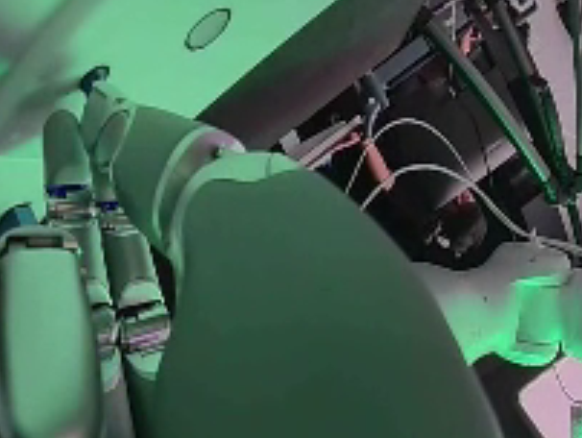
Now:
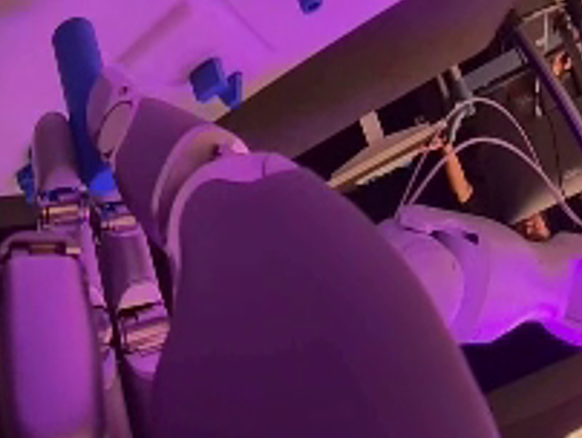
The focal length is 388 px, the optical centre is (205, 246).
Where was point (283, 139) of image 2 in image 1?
hidden
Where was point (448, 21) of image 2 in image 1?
[349, 42]
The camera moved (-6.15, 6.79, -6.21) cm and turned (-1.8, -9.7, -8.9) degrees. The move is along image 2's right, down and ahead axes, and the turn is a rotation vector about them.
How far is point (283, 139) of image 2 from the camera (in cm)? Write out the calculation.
Same point in image 1: hidden, so can't triangulate
Depth by eye ≈ 57.5 cm
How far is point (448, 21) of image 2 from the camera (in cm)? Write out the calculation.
Same point in image 1: (349, 42)
Lens distortion: too large to triangulate
Depth by eye ≈ 37.3 cm
